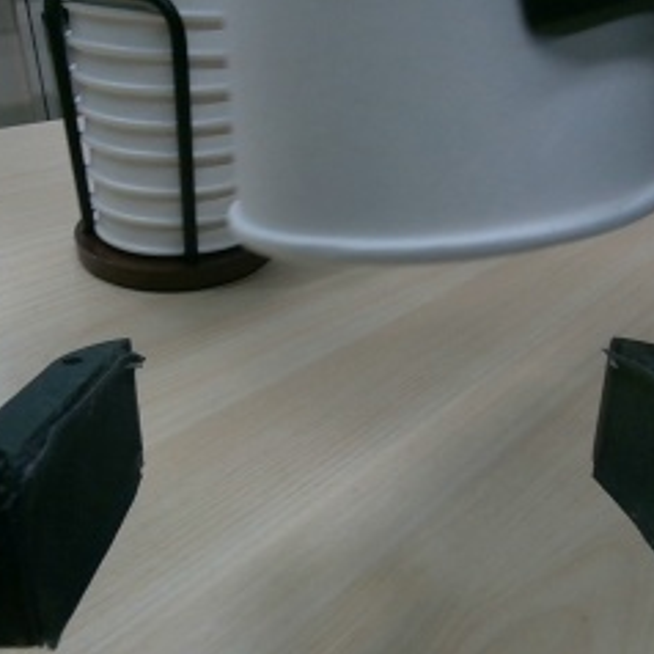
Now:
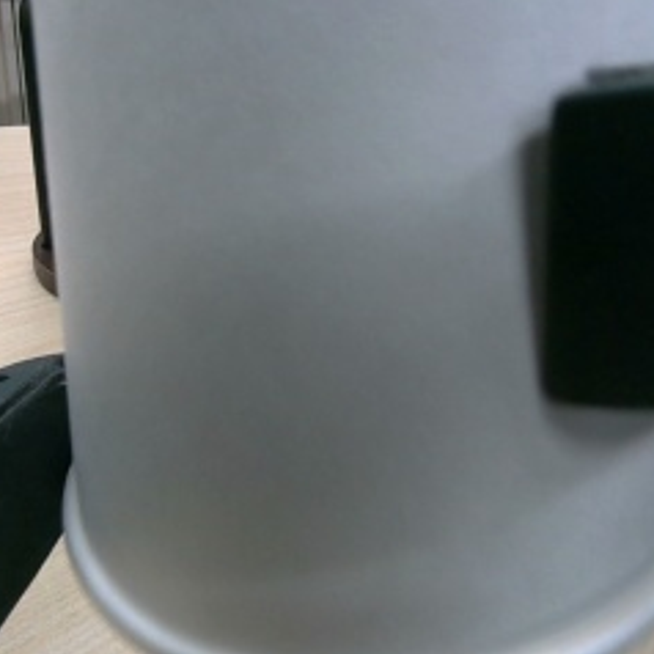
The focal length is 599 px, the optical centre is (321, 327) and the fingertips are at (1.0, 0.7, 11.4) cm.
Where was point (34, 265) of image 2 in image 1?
[77, 251]
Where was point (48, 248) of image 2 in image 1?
[90, 231]
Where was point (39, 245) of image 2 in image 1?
[81, 232]
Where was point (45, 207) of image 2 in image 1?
[85, 196]
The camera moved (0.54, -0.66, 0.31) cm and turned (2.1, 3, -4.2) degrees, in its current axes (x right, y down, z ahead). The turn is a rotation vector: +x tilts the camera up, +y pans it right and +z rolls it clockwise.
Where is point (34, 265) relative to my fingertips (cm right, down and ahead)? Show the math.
Same point in image 1: (77, 251)
Lens distortion: small, but the point shifts too little to triangulate reliably
Depth ≈ 29.1 cm
Right of the camera ≈ -14.1 cm
Down from the camera ≈ -3.1 cm
From the fingertips = (right, down, depth) − fingertips = (-14.1, -3.1, 29.1) − (1.0, 0.7, 11.4) = (-15.1, -3.8, 17.7) cm
Would the fingertips close on that exact spot? no
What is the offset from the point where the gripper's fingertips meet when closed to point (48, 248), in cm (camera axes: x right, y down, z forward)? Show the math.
Same point in image 1: (90, 231)
Lens distortion: small, but the point shifts too little to triangulate reliably
Depth ≈ 29.3 cm
Right of the camera ≈ -13.5 cm
Down from the camera ≈ -3.9 cm
From the fingertips = (right, down, depth) − fingertips = (-13.5, -3.9, 29.3) − (1.0, 0.7, 11.4) = (-14.5, -4.6, 17.9) cm
Would the fingertips close on that exact spot? no
